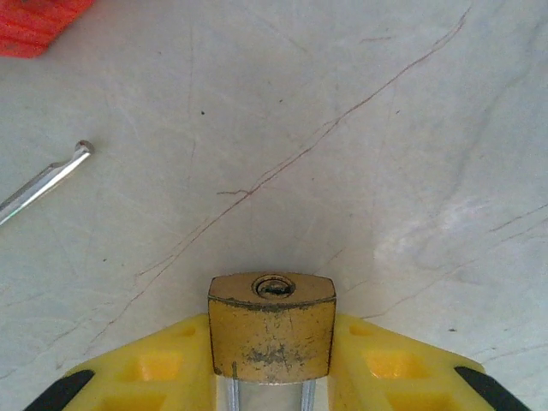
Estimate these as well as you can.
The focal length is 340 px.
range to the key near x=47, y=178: 8.0 cm
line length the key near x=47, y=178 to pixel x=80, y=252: 2.0 cm
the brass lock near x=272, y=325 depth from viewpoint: 7.4 cm
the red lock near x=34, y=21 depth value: 6.2 cm
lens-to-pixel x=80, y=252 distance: 8.7 cm
